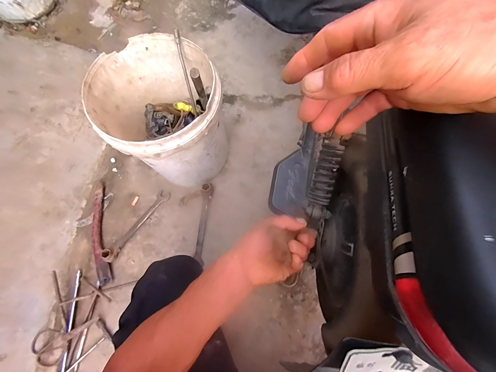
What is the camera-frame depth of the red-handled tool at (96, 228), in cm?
76.6
